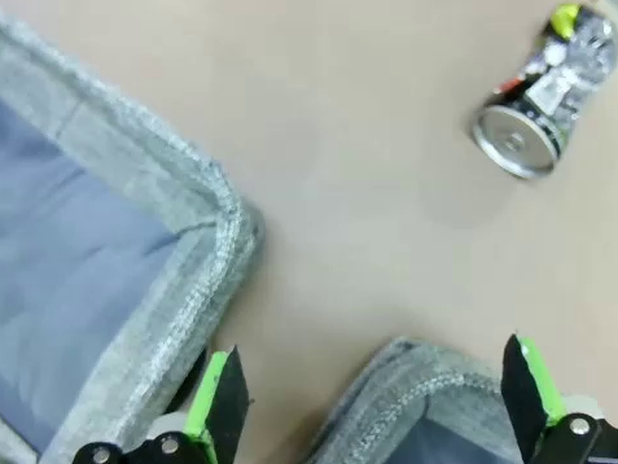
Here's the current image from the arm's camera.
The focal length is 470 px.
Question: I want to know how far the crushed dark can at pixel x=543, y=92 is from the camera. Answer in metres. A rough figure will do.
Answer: 0.22 m.

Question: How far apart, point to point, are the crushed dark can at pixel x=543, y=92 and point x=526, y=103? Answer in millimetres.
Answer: 14 mm.

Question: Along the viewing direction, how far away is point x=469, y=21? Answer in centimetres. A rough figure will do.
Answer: 28 cm.

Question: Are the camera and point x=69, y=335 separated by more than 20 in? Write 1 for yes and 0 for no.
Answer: 0

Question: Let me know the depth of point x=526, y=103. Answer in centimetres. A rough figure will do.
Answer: 22 cm.

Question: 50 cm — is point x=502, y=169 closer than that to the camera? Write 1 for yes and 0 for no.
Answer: 1

